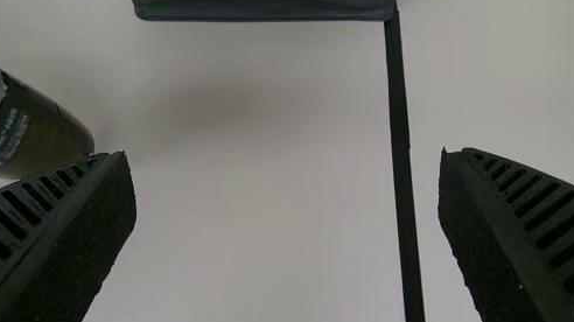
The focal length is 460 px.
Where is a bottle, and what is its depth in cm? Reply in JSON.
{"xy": [6, 131], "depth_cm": 29.2}
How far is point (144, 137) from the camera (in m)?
0.463
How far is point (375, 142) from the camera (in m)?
0.471
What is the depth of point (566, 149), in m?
0.477
